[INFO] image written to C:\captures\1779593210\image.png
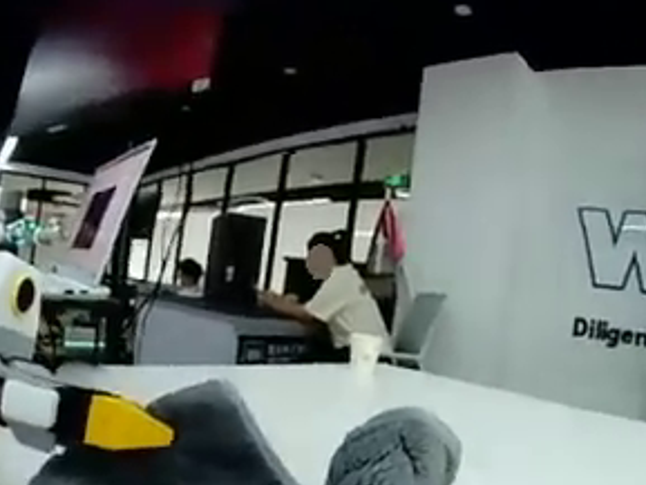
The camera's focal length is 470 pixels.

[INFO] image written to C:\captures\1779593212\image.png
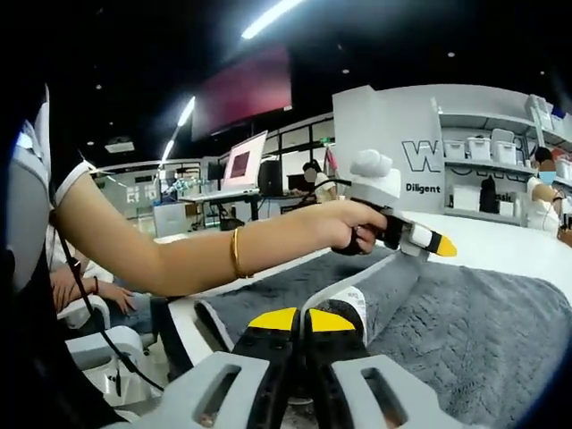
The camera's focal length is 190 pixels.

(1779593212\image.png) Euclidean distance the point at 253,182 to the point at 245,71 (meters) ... 0.53
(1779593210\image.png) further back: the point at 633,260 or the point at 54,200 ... point at 54,200
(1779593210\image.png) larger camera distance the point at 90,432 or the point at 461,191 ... point at 461,191
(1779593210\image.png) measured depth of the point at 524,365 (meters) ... 2.51
